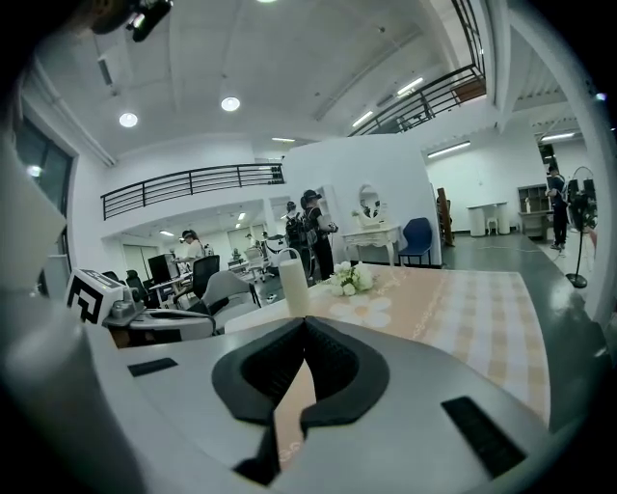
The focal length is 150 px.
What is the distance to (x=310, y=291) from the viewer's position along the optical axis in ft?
1.87

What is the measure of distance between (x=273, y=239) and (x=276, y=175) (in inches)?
107.73

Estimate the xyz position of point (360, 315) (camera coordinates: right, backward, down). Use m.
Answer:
(0.140, -0.344, 0.188)

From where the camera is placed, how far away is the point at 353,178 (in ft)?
8.54

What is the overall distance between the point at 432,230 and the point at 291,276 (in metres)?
2.25

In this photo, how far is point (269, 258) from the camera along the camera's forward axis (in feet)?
12.36

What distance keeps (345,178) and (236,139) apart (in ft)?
14.15

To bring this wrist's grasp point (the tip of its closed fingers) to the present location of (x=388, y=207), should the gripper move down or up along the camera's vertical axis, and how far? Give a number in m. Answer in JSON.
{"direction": "up", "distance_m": 0.650}

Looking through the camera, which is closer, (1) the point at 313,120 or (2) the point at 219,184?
(2) the point at 219,184

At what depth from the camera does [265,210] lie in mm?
4385

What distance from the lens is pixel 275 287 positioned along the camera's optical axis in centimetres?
296.5

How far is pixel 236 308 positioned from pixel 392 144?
3036mm

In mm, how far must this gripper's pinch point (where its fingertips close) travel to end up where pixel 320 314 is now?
332

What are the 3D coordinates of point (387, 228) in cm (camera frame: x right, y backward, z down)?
(122.4, -203.7, -24.1)

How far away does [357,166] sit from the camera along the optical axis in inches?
97.04

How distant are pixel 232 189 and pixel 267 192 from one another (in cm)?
107.4

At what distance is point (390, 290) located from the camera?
419 millimetres

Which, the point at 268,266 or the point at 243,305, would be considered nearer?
the point at 243,305

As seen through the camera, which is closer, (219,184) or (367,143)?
(367,143)

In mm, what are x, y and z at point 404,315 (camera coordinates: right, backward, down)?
(234, -288, 172)

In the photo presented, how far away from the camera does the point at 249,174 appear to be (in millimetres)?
4494

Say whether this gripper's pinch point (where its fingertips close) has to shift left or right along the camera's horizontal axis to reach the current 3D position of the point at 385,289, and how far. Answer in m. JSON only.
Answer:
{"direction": "right", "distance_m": 0.266}

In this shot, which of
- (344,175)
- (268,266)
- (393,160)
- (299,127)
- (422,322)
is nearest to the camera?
(422,322)

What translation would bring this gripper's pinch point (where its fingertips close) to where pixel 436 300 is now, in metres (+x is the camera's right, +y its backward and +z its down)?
(0.346, -0.185, 0.095)

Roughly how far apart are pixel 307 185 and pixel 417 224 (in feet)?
9.39

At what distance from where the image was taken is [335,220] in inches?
120.79

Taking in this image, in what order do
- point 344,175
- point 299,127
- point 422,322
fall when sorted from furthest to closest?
point 299,127
point 344,175
point 422,322
